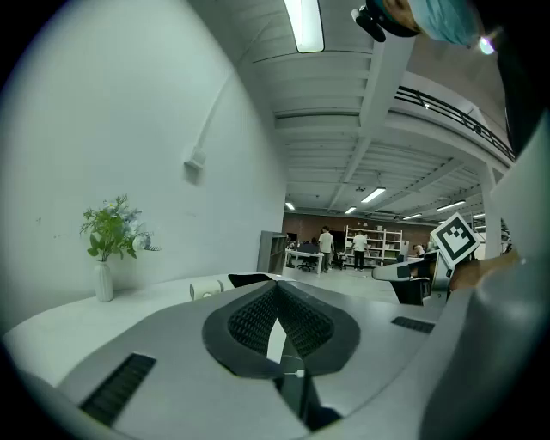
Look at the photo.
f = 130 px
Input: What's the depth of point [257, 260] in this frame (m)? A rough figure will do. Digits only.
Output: 1.5
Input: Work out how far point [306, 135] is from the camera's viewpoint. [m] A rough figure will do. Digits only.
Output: 2.0
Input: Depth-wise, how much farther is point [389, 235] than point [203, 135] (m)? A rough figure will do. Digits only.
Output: 3.9
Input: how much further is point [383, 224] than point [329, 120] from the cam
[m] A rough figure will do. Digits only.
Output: 3.2
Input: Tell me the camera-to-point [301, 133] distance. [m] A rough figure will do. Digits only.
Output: 2.0
